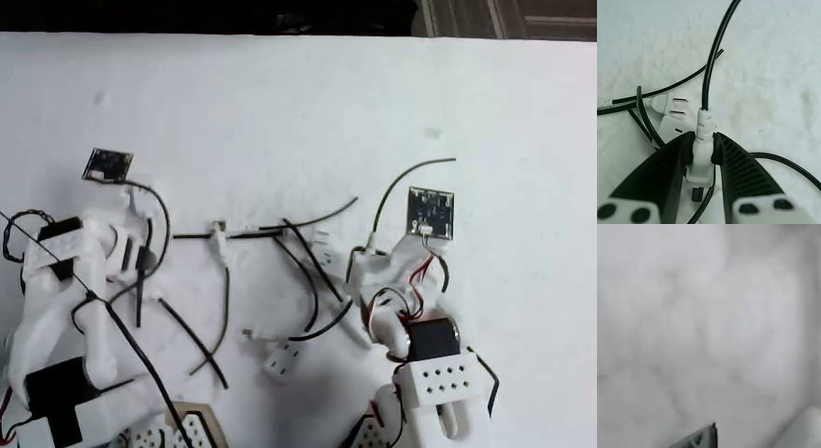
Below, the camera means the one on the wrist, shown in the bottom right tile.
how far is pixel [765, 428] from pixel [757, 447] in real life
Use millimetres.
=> 7 millimetres
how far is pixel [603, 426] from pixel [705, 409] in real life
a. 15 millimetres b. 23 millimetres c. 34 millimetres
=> c. 34 millimetres
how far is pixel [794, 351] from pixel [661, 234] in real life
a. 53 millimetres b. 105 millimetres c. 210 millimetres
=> a. 53 millimetres
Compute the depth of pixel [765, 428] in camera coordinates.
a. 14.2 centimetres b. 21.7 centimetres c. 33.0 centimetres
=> a. 14.2 centimetres
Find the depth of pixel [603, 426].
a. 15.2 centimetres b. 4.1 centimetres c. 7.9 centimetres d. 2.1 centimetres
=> a. 15.2 centimetres
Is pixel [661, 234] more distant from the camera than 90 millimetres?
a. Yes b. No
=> a. Yes
